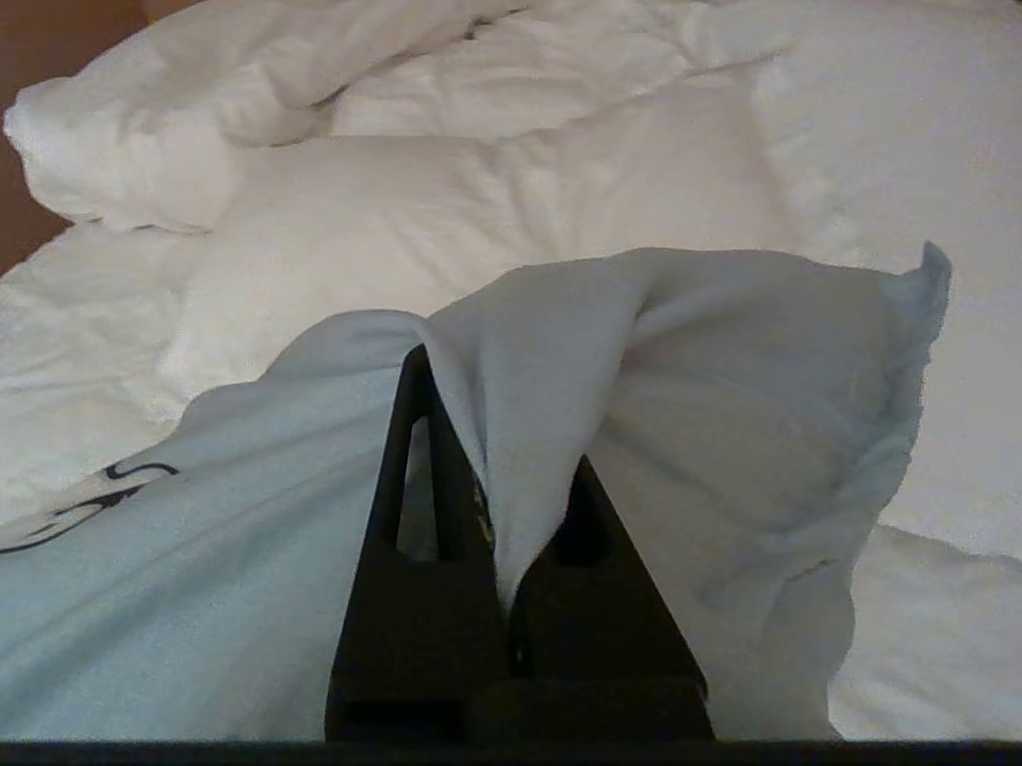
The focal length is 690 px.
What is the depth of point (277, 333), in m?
0.813
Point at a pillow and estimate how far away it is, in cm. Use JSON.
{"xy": [375, 221], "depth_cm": 77.3}
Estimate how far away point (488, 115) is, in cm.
102.6
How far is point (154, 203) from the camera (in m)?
1.065
